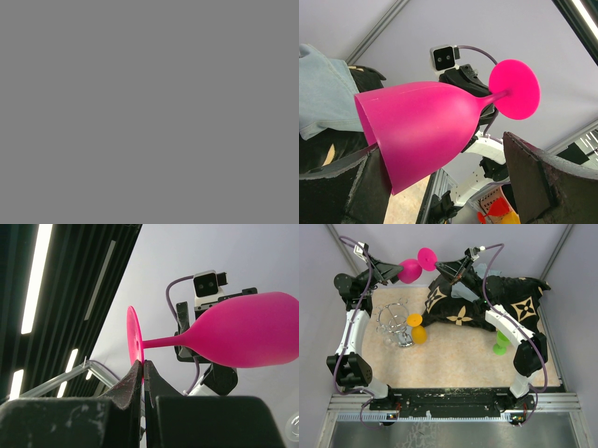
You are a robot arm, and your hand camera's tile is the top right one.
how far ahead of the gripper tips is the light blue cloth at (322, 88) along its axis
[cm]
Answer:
~24.8 centimetres
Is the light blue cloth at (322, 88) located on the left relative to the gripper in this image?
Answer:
yes
